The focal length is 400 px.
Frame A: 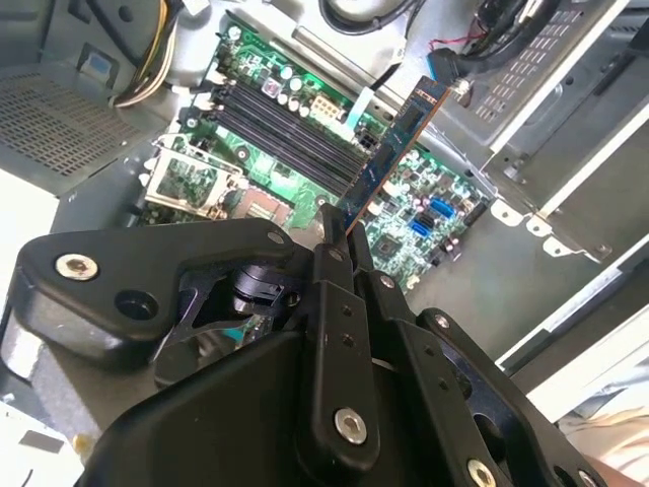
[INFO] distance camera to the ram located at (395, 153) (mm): 140
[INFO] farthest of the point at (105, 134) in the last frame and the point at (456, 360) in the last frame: point at (105, 134) in the last frame
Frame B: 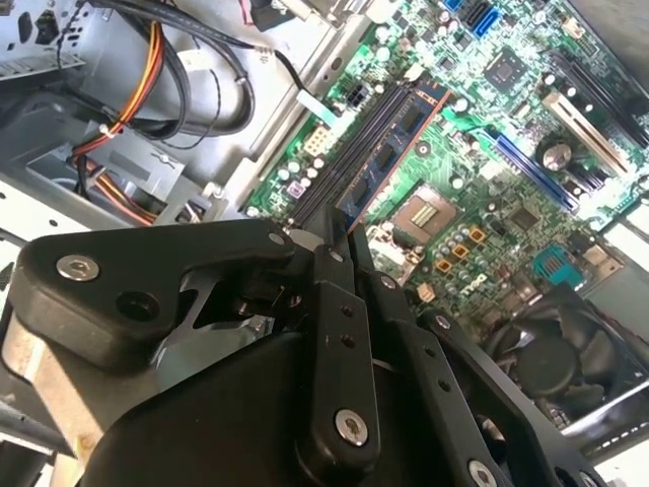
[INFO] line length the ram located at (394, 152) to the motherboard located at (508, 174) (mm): 181
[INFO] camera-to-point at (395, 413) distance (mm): 78
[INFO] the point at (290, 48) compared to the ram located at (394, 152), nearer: ram located at (394, 152)
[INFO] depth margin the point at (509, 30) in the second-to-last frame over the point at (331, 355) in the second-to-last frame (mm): 143
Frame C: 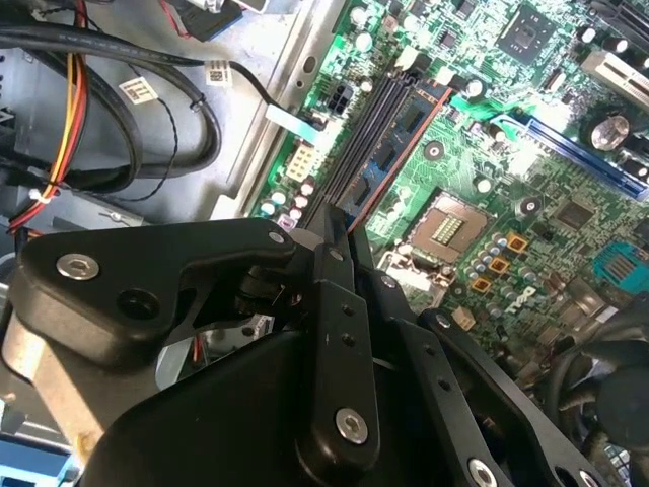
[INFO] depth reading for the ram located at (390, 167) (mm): 154
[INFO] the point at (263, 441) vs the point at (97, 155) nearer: point at (263, 441)
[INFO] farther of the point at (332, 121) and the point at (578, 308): point at (578, 308)
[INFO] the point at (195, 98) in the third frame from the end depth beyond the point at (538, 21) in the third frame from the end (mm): 96
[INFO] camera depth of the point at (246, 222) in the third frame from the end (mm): 112
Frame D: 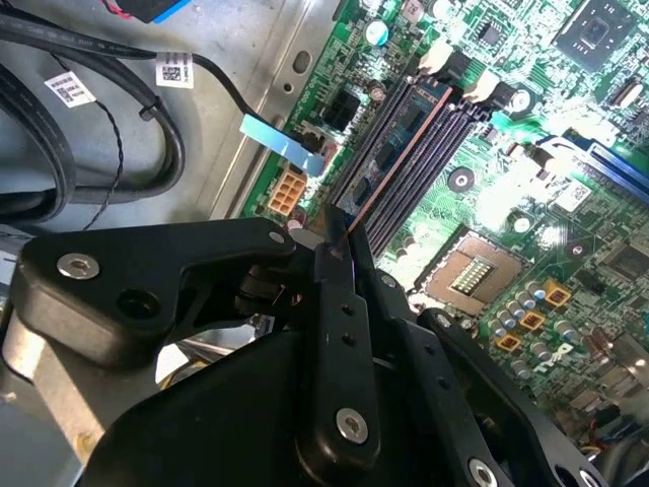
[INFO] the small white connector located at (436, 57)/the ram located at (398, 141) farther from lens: ram
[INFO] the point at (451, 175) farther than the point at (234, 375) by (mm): 107
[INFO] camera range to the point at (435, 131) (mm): 162
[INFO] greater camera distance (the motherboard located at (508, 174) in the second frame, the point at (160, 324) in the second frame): motherboard located at (508, 174) in the second frame
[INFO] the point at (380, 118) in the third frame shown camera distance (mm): 218
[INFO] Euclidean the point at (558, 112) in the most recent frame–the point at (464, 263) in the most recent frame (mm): 78
